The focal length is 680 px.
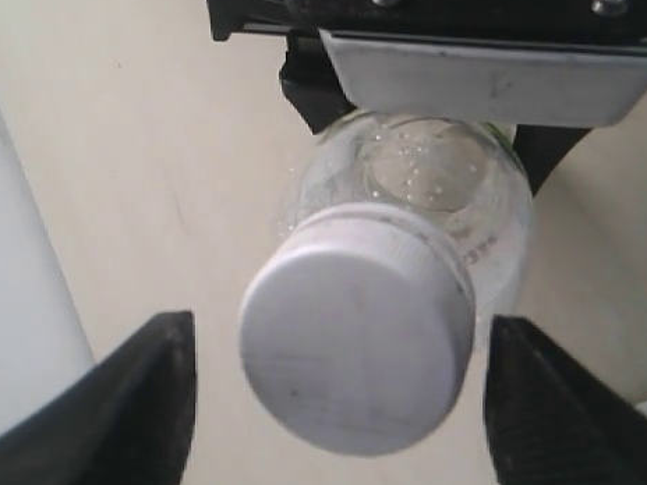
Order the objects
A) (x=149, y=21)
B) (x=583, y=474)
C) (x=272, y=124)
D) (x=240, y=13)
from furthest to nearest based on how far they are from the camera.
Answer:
(x=149, y=21) > (x=272, y=124) > (x=240, y=13) > (x=583, y=474)

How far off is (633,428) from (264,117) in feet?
1.14

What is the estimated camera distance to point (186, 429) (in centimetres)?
11.7

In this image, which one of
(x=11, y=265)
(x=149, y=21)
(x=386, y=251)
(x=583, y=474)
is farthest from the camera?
(x=11, y=265)

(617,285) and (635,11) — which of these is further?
(617,285)

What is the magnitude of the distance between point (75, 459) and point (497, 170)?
123 mm

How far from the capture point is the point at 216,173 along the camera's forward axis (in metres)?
0.44

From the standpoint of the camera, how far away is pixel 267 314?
120 millimetres

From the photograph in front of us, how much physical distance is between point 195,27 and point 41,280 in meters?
0.25

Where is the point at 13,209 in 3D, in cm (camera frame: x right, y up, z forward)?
(-24.8, 2.7, 56.1)

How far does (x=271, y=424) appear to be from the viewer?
1.425 ft

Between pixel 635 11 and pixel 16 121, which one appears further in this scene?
pixel 16 121

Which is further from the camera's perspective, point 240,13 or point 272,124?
point 272,124

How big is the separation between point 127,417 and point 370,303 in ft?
0.14

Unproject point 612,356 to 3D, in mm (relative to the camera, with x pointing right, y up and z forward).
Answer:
(128, -50, 307)

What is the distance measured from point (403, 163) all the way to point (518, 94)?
31 mm

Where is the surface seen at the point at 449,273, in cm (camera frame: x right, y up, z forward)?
(2.1, -0.5, 11.7)

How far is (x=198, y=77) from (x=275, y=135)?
2.92 inches

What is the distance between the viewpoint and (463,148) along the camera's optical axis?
0.17 metres

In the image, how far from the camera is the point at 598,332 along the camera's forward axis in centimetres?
30.9

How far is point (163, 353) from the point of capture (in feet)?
0.34

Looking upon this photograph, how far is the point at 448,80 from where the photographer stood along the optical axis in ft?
0.48

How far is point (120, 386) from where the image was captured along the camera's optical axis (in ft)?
0.30
